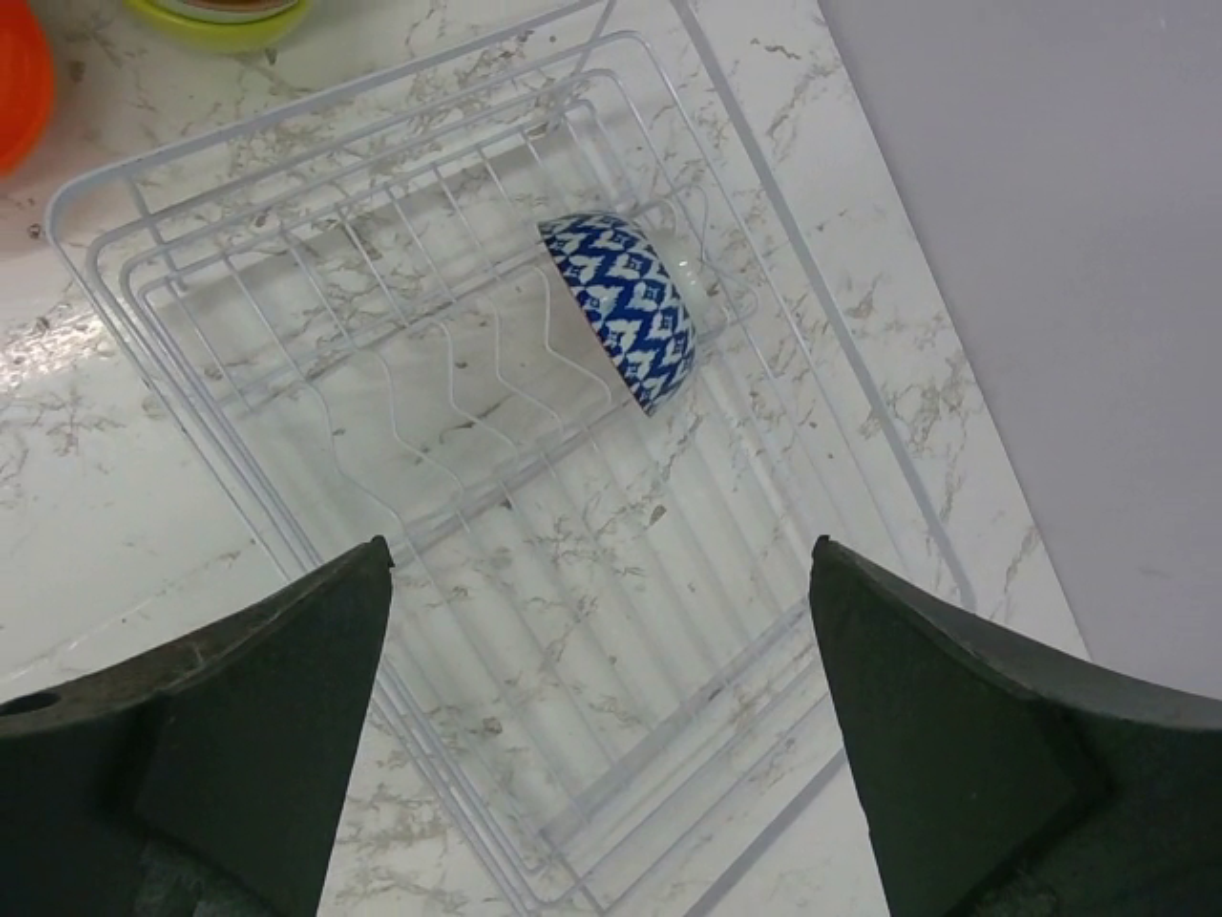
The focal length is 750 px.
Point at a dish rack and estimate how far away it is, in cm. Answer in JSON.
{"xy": [325, 277], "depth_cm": 40.1}
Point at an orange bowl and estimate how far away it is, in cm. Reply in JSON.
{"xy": [31, 77], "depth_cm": 30.7}
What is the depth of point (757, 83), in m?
0.53
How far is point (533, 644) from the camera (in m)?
0.44
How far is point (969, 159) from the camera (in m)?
0.54
